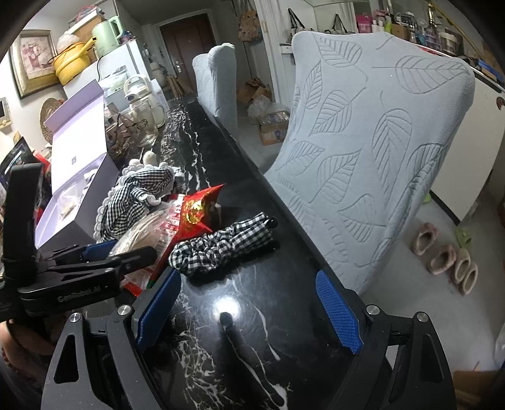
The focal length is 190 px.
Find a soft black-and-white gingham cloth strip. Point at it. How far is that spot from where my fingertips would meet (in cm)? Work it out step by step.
Where the fingertips would meet: pixel (250, 268), depth ≈ 12.9 cm
Soft black-and-white gingham cloth strip: pixel (202, 254), depth ≈ 15.6 cm
Ahead = object depth - fingertip depth = 15.6 - 12.9 = 2.7 cm
Right of the fingertips ≈ -4.0 cm
Down from the fingertips ≈ -0.4 cm
Straight-line distance = √(ahead² + right² + down²) = √(2.7² + (-4.0)² + (-0.4)²) = 4.8 cm
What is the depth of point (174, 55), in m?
2.52
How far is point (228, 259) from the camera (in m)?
0.16
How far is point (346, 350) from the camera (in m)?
0.10
